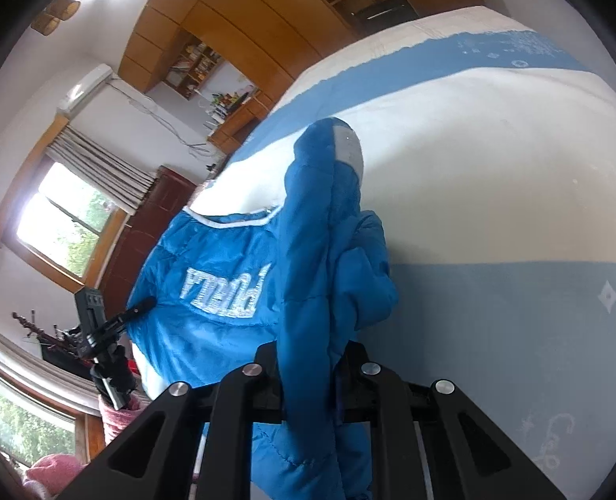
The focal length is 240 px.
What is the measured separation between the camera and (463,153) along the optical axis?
0.689 ft

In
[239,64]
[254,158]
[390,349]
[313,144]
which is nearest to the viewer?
[313,144]

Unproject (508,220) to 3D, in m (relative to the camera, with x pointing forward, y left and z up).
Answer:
(0.149, -0.167, 0.027)

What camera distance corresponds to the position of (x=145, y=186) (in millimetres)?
1995

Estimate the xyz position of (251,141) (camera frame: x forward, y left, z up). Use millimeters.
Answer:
(769, 197, 381)

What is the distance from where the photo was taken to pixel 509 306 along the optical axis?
12.4cm

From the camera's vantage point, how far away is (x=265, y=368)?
0.08 metres

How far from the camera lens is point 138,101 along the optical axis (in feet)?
6.32

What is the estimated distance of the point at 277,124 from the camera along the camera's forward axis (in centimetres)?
68.1

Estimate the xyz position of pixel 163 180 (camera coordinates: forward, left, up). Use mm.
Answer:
(2149, 1515, 744)

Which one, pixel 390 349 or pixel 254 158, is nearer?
pixel 390 349

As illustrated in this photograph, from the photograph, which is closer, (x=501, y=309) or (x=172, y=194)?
(x=501, y=309)

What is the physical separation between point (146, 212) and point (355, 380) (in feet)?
8.44

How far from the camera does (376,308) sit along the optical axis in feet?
0.31

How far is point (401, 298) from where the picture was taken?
0.19m

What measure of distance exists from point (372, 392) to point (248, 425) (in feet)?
0.14

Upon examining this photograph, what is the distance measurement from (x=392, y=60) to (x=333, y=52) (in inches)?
60.20

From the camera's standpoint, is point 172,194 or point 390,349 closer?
point 390,349

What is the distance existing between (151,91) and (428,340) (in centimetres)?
341.8

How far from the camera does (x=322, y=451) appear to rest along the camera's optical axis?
0.07m

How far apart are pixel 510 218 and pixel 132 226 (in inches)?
102.01

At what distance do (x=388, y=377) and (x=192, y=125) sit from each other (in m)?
3.23

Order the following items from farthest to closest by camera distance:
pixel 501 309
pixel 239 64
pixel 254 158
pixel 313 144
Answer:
pixel 239 64 → pixel 254 158 → pixel 501 309 → pixel 313 144
